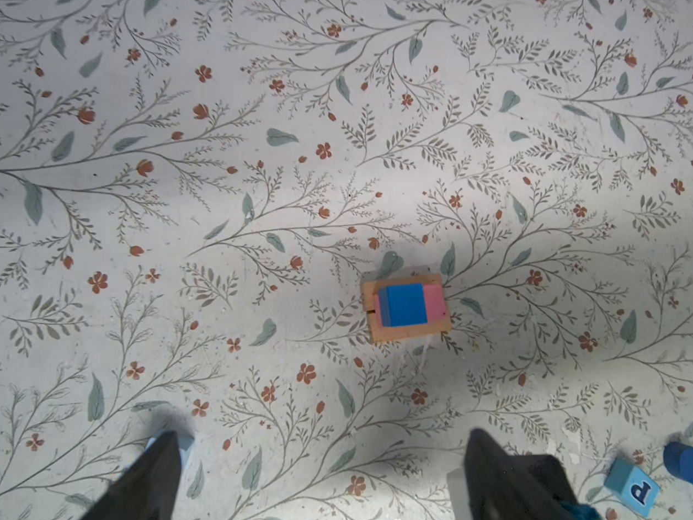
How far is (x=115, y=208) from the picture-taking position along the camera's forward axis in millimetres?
327

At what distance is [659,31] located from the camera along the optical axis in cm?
47.2

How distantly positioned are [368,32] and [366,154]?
0.445ft

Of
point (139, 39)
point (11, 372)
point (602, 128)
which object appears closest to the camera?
point (11, 372)

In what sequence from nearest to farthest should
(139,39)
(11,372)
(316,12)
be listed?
(11,372)
(139,39)
(316,12)

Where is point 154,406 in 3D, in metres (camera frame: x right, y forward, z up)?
(-0.162, 0.309, -0.114)

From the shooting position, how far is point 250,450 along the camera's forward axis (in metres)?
0.32

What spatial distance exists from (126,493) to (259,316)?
0.27 meters

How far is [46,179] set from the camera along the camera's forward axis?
319 millimetres

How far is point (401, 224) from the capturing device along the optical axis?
374mm

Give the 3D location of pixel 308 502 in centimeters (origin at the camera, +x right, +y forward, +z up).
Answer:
(-3.3, 32.1, -18.9)

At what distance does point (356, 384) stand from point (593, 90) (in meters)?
0.41

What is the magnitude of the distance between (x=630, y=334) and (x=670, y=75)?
0.30 meters

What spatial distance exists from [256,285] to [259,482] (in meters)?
0.15

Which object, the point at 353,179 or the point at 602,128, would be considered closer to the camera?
the point at 353,179

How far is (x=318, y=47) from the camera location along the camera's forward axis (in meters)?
0.39

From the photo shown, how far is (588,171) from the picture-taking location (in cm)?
42.2

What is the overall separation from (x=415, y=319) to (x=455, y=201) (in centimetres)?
14.5

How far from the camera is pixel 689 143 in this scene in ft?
1.48

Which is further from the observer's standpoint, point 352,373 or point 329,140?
point 329,140

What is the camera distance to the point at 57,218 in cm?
31.6

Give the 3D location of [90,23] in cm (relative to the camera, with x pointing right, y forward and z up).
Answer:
(-25.9, 34.8, 22.3)

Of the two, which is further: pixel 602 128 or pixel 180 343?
pixel 602 128
